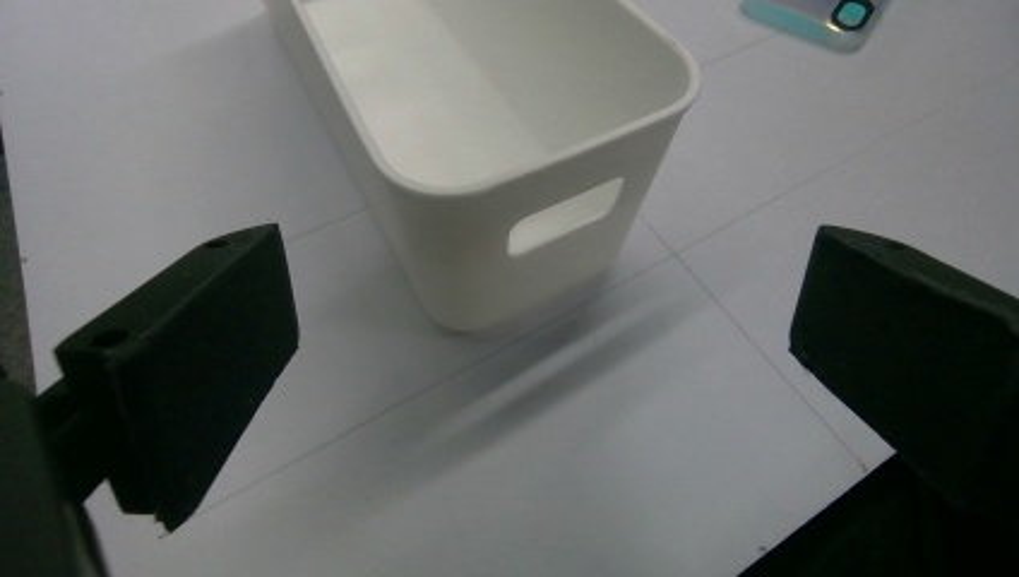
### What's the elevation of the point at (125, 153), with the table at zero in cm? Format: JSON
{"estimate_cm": 0}

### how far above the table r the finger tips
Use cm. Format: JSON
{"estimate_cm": 10}

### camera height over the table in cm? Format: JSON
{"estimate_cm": 19}

